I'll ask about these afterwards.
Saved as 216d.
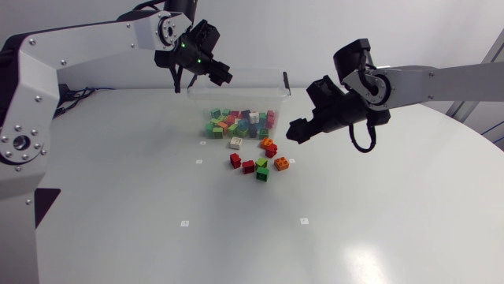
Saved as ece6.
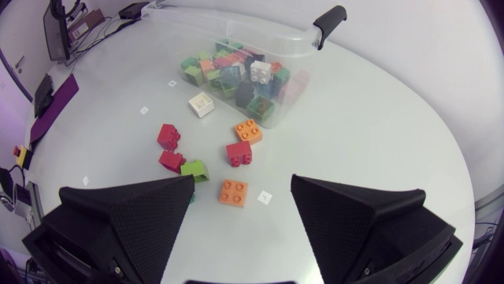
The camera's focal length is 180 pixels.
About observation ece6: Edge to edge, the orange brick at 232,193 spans 3.2 centimetres.
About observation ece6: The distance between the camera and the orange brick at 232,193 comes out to 21.8 centimetres.
